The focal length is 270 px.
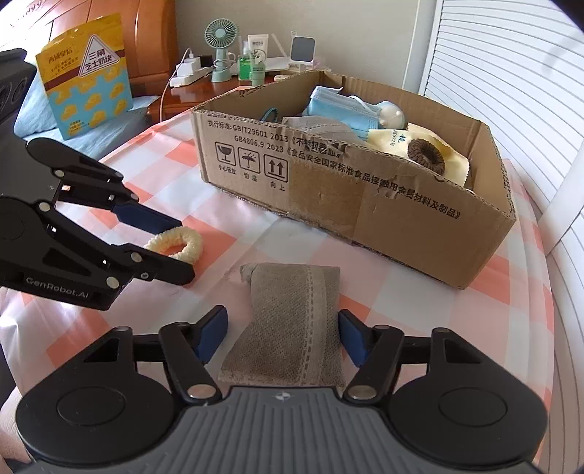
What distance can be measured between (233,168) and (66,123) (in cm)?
68.8

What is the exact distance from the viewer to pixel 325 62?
795 mm

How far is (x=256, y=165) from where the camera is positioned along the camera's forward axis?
0.201m

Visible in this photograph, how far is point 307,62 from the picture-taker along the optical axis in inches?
24.12

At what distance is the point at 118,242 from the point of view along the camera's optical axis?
0.206 m

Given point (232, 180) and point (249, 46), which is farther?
point (249, 46)

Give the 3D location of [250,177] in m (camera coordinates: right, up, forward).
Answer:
(-0.026, 0.058, 0.214)

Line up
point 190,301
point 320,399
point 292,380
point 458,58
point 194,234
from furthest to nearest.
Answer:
point 458,58 > point 194,234 > point 190,301 > point 292,380 > point 320,399

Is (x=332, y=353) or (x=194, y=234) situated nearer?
(x=332, y=353)

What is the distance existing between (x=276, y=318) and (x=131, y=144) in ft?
1.126

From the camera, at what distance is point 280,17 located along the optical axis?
2.234ft

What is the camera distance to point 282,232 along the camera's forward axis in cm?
21.3

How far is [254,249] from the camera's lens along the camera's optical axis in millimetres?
202

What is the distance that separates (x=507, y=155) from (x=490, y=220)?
0.419 m

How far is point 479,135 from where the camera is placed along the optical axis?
266 mm

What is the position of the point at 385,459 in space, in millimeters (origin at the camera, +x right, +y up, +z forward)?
(18, -38, 35)

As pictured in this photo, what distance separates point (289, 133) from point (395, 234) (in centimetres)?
9.8

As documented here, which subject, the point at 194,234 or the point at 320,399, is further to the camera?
the point at 194,234

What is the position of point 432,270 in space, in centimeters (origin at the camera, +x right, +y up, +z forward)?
(10.8, -1.5, 17.5)

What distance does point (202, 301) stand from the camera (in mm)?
171

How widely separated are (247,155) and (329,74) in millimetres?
248

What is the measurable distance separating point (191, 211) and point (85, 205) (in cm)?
9.5

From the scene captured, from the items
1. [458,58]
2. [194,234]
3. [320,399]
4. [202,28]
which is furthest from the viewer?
[202,28]
